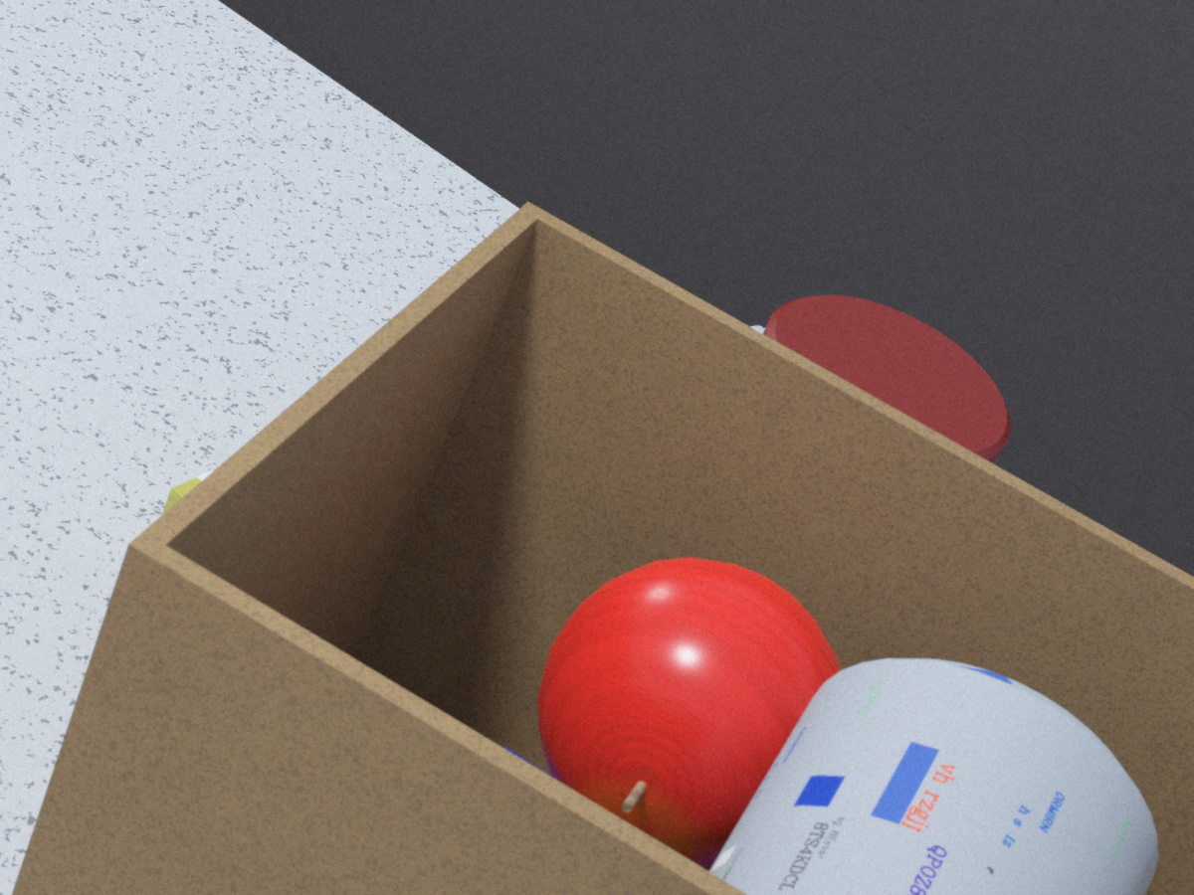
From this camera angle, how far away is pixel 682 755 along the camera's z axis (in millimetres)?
594

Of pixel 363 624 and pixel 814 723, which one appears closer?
pixel 814 723

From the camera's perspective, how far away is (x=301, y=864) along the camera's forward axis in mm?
521

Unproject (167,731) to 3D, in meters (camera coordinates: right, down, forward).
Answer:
(-0.089, 0.059, 0.519)

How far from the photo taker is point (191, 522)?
514mm

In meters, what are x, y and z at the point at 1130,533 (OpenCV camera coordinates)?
(0.262, 0.042, 1.224)

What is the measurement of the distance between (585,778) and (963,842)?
0.386 feet

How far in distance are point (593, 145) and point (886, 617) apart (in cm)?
67.7

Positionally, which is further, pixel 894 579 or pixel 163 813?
pixel 894 579

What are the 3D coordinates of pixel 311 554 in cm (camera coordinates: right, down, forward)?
(-7.2, 2.7, 62.7)

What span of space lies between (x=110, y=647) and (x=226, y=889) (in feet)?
0.20

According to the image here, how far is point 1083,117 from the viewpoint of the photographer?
1164 mm

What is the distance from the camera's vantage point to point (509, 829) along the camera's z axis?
49.5cm

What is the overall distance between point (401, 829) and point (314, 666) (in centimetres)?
3.9

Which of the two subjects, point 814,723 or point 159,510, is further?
point 159,510

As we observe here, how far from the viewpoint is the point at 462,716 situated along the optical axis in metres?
0.74

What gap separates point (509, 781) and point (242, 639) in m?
0.06

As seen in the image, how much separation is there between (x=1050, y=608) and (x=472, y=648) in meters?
0.17

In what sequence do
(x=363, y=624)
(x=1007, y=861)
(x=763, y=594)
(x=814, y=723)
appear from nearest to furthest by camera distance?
(x=1007, y=861)
(x=814, y=723)
(x=763, y=594)
(x=363, y=624)

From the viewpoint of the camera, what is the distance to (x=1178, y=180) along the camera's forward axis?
115.0cm

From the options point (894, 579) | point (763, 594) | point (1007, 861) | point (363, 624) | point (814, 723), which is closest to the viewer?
point (1007, 861)

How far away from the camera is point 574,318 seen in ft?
2.20

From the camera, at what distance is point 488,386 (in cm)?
69.0
